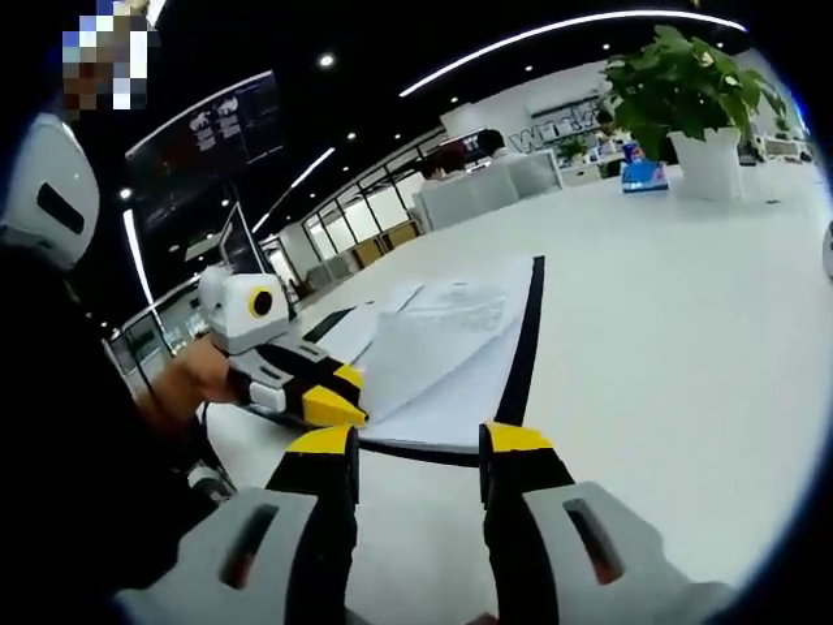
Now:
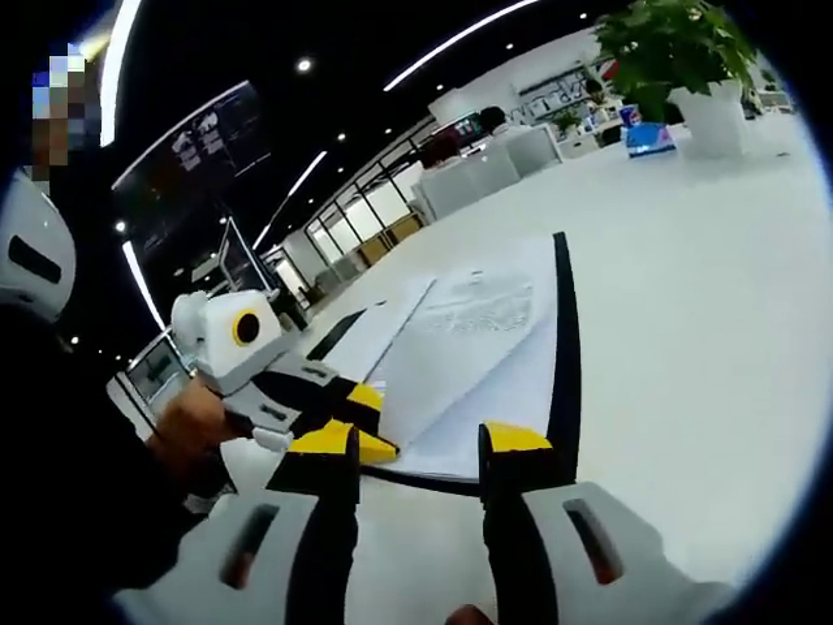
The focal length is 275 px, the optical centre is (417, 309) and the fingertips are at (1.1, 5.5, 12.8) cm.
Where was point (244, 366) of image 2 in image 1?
[251, 334]
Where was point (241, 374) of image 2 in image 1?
[248, 340]
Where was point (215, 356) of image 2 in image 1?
[231, 319]
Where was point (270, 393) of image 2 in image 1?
[269, 360]
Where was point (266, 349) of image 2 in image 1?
[272, 325]
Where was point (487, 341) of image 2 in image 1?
[460, 341]
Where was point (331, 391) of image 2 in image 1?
[321, 367]
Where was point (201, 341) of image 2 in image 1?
[219, 307]
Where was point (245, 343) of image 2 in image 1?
[258, 315]
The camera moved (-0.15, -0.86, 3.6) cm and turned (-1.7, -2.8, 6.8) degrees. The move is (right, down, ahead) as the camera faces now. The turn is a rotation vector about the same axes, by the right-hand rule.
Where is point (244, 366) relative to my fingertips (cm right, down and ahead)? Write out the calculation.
Same point in image 1: (251, 334)
Lens distortion: too large to triangulate
Depth ≈ 17.3 cm
Right of the camera ≈ -13.0 cm
Down from the camera ≈ 4.3 cm
Offset = (right, down, depth) − fingertips = (-13.0, 4.3, 17.3) − (1.1, 5.5, 12.8) = (-14.1, -1.2, 4.5) cm
Would the fingertips close on that exact spot? no
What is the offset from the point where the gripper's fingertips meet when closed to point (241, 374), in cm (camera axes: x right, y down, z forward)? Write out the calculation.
Same point in image 1: (248, 340)
Lens distortion: too large to triangulate
Depth ≈ 17.1 cm
Right of the camera ≈ -13.2 cm
Down from the camera ≈ 4.9 cm
Offset = (right, down, depth) − fingertips = (-13.2, 4.9, 17.1) − (1.1, 5.5, 12.8) = (-14.3, -0.6, 4.3) cm
Would the fingertips close on that exact spot? no
